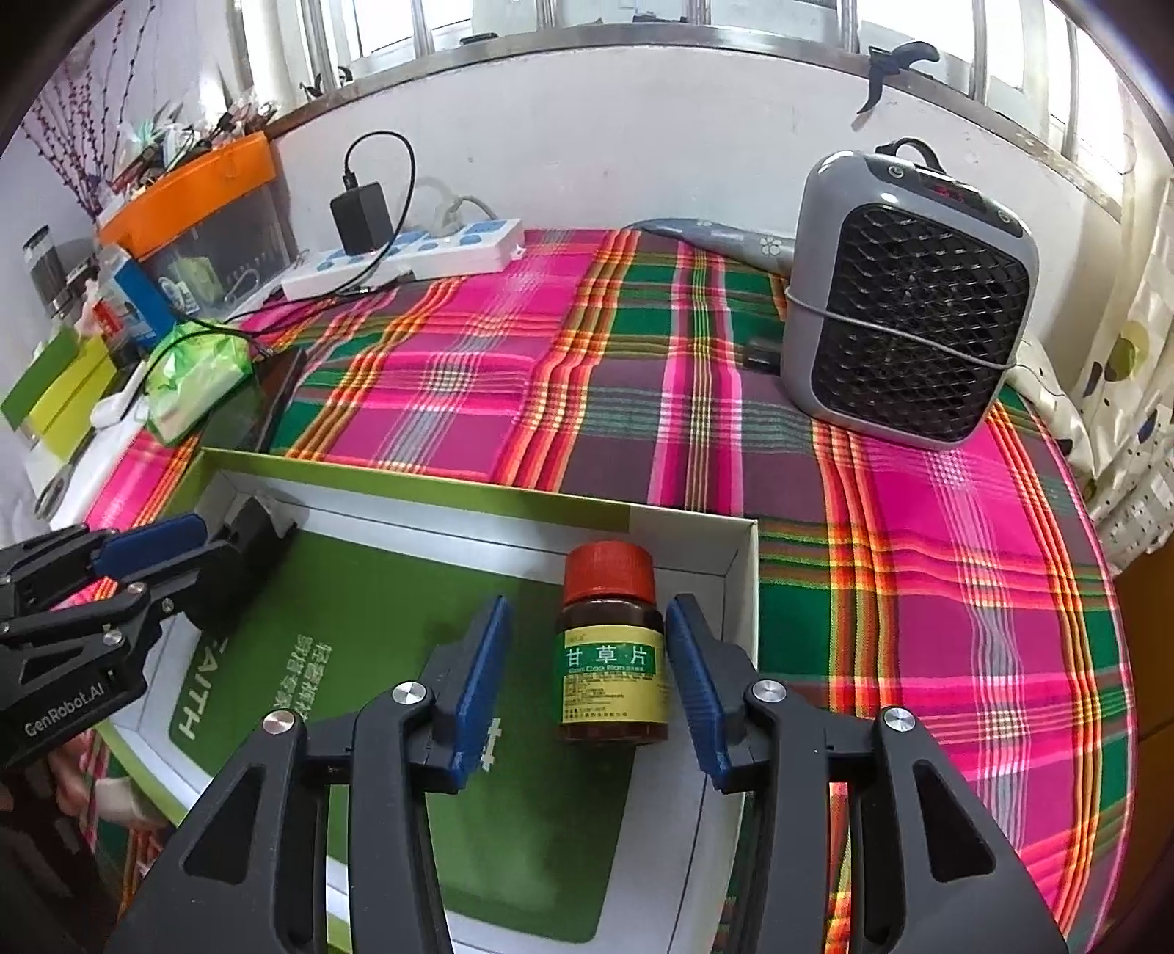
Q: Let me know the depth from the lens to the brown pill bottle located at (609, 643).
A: It's 105 millimetres away.
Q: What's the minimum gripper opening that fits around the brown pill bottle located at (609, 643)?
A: I'd say 28 millimetres.
